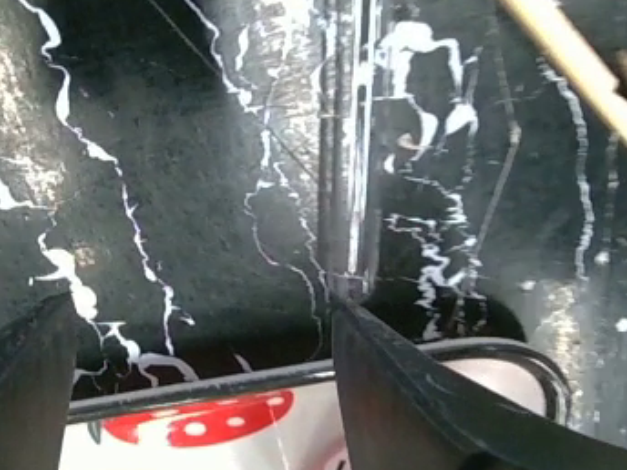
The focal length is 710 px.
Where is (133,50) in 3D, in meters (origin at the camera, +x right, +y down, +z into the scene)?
(-0.047, -0.049, 0.181)

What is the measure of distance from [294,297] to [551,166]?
0.091 meters

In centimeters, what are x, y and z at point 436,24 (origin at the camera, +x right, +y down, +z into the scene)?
(3.3, -5.8, 19.9)

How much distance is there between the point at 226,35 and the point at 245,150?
3.4cm

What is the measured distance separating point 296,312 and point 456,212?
2.41 inches

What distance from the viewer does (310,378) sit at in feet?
0.771

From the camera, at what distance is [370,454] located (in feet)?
0.388

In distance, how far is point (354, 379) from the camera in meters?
0.131

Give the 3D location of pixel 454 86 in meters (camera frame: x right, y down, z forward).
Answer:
(0.040, -0.043, 0.210)

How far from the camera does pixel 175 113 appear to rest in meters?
0.193

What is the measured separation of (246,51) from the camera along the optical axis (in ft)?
0.620

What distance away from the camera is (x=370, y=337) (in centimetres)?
12.1

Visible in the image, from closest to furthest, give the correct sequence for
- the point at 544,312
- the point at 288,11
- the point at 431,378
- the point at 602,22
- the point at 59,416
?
the point at 431,378
the point at 59,416
the point at 288,11
the point at 602,22
the point at 544,312

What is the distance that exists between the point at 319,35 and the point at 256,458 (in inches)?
6.27

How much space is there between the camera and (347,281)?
23.9 centimetres

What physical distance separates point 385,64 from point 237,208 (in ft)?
0.195

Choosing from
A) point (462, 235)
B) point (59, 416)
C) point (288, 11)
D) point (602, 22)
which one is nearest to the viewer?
point (59, 416)

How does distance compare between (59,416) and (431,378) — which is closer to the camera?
(431,378)

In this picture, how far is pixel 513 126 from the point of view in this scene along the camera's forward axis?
222 millimetres

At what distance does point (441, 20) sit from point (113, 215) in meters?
0.108

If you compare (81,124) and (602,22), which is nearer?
(81,124)

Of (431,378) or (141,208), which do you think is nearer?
(431,378)

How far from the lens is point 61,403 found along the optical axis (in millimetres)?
125
